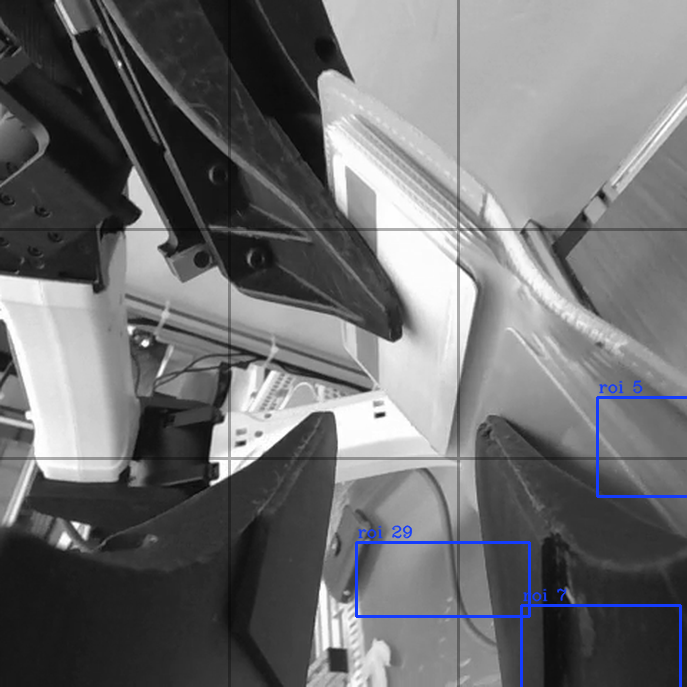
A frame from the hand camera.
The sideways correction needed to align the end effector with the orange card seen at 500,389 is 0.023 m to the right.
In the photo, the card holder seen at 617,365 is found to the right of the gripper.
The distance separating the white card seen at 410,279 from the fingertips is 0.036 m.
